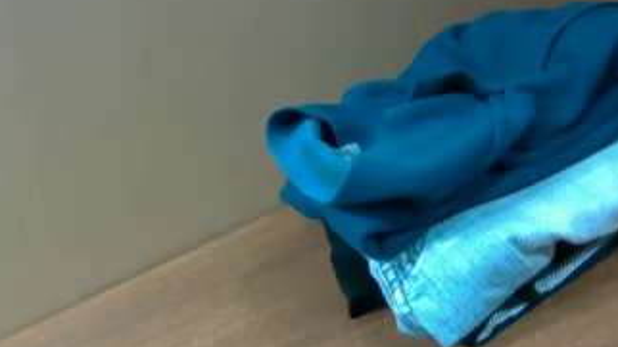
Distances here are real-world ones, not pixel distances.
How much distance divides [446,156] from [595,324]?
0.389ft

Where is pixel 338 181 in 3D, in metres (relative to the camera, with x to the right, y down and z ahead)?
(0.016, 0.005, 0.360)

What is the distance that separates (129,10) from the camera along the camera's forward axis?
1.747ft

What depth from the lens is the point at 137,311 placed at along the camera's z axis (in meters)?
0.566

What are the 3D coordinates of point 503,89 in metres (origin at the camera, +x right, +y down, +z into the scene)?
(0.118, -0.051, 0.398)

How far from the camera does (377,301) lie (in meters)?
0.425

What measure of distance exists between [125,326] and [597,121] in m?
0.412

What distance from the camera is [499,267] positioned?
0.338 meters

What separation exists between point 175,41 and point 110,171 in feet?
0.461

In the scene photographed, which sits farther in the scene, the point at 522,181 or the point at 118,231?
the point at 118,231

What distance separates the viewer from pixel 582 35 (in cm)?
39.2

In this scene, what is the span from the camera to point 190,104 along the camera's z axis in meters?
0.576

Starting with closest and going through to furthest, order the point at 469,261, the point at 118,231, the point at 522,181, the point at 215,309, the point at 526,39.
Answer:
the point at 469,261
the point at 522,181
the point at 526,39
the point at 215,309
the point at 118,231

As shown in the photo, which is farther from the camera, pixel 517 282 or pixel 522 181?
pixel 522 181

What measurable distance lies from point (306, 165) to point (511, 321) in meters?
0.152

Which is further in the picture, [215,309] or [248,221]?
[248,221]

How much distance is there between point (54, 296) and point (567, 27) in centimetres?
52.8

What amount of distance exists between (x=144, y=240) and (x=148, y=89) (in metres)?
0.158

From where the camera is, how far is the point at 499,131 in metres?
0.369

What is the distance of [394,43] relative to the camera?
591mm

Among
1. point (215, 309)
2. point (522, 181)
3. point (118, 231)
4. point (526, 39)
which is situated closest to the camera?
point (522, 181)

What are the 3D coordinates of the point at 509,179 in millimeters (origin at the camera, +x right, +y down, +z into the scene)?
(114, 4, 370)

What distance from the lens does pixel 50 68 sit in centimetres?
53.8
